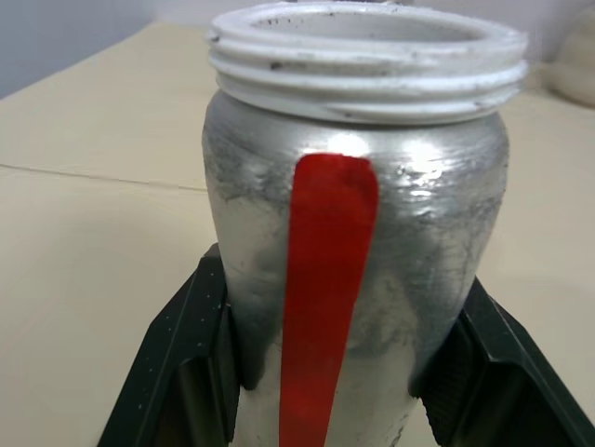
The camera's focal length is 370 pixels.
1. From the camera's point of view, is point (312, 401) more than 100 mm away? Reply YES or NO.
NO.
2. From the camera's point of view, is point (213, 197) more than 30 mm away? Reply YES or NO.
YES.
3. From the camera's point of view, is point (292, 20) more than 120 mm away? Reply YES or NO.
NO.
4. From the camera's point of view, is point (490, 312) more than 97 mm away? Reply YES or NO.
NO.
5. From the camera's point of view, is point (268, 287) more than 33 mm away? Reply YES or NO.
YES.
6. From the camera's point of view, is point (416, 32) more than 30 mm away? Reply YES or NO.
YES.
